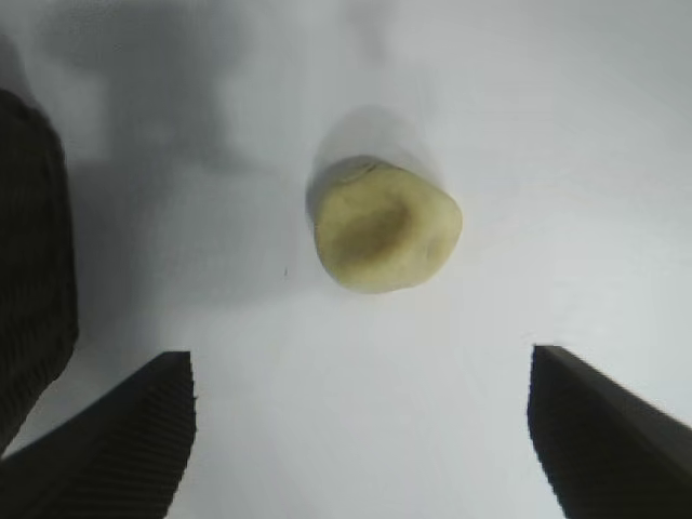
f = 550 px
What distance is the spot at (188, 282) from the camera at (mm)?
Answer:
293
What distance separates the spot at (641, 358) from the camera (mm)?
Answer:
279
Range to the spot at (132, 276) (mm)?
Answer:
295
